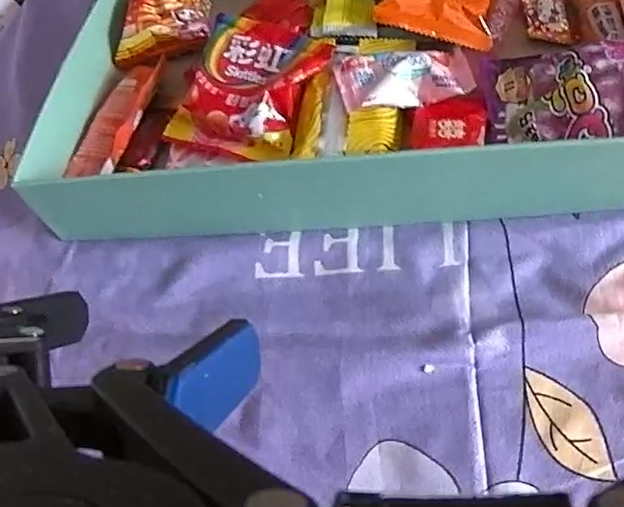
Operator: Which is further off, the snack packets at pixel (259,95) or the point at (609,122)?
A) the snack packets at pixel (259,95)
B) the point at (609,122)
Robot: A
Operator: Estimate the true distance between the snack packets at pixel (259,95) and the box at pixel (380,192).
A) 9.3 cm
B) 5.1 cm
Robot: A
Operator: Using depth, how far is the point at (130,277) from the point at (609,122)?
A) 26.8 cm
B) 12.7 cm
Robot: A
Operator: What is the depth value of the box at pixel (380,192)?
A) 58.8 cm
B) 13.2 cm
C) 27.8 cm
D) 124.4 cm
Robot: C
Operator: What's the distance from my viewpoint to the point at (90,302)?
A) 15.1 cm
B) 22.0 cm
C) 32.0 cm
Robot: C
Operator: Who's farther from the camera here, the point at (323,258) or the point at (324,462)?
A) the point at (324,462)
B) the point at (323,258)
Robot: B
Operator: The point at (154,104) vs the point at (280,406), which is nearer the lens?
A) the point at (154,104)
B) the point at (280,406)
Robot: B
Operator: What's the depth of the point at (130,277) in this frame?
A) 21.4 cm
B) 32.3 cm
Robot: B
